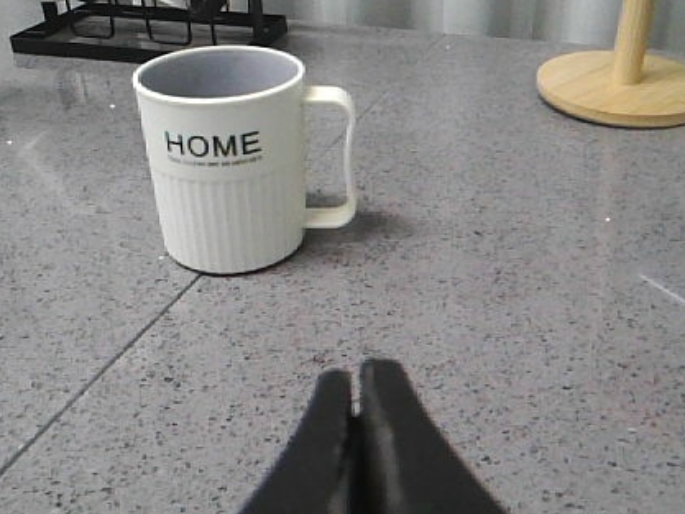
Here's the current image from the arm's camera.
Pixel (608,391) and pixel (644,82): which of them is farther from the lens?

Pixel (644,82).

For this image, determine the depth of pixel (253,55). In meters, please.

0.410 m.

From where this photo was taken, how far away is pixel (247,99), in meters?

0.357 m.

